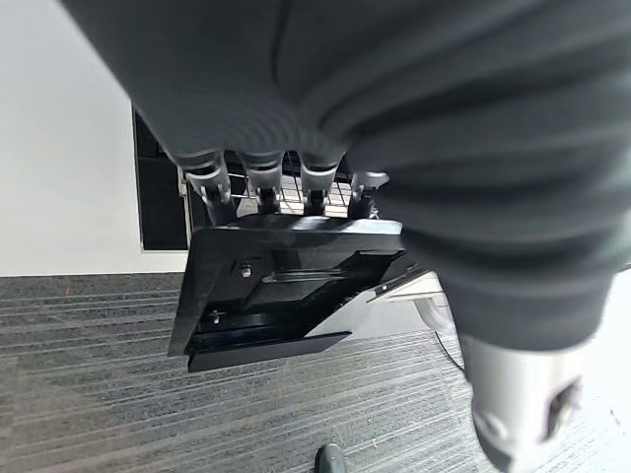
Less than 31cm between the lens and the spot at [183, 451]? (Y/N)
N
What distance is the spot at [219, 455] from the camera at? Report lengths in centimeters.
Approximately 58.2cm.
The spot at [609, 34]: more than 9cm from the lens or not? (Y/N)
N
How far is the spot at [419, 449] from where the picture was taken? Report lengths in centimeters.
About 73.9cm.
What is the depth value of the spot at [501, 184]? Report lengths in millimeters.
Maybe 48mm.
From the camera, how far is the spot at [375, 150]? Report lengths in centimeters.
That's 6.2cm.
